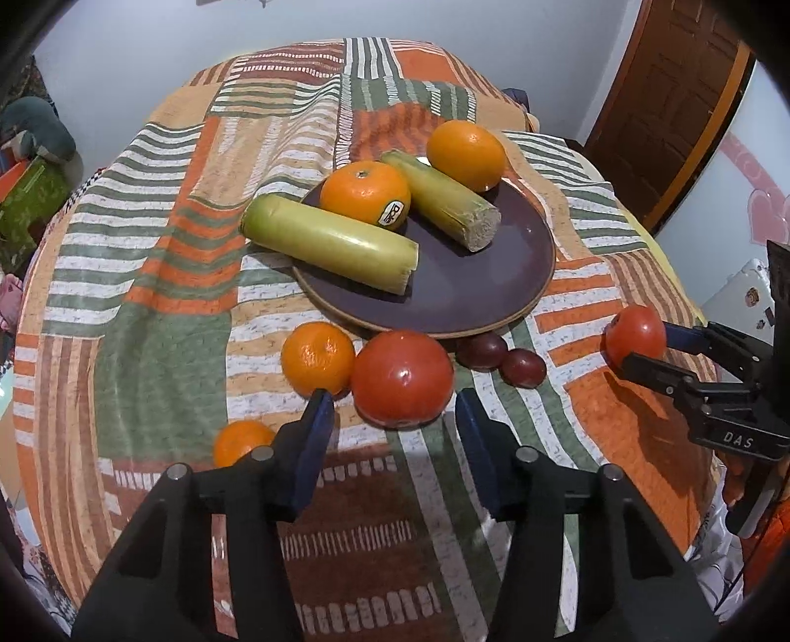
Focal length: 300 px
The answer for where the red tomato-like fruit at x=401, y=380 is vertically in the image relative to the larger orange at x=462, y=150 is down.
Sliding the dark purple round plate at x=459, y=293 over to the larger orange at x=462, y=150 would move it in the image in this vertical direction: up.
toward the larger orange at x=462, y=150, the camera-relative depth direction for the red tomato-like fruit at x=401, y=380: farther
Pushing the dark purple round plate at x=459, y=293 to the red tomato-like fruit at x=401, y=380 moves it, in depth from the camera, closer
